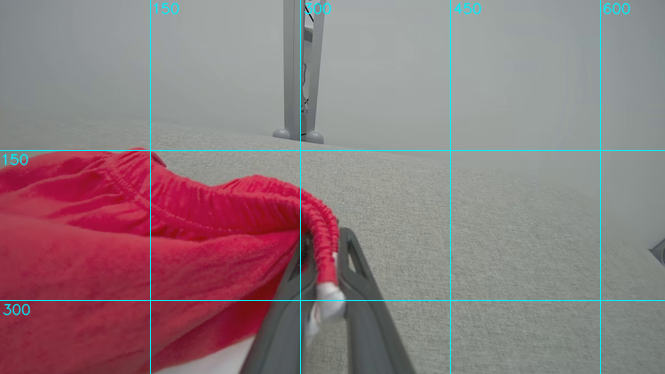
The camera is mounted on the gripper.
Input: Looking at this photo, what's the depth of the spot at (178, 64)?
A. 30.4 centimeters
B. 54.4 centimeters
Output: B
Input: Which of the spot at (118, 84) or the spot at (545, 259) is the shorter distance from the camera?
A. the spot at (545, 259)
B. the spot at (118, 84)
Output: A
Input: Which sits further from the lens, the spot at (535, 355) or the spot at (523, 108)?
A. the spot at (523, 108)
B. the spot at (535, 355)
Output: A
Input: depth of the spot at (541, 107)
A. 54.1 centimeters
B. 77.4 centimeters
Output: A
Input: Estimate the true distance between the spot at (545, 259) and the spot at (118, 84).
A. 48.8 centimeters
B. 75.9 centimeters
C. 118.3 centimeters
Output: B
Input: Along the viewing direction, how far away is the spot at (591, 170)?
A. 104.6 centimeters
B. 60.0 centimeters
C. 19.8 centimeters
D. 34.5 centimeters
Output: B
